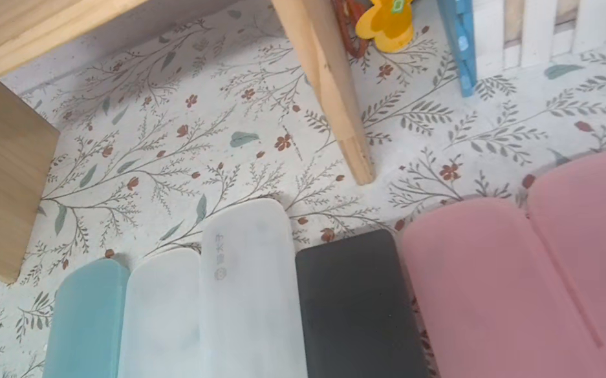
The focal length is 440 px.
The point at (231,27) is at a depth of 52cm.
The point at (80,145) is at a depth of 51cm.
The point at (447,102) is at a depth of 36cm.
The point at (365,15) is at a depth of 38cm.
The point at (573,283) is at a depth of 27cm.
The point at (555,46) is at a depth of 34cm.
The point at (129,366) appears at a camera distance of 33cm.
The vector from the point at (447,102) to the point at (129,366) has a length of 32cm.
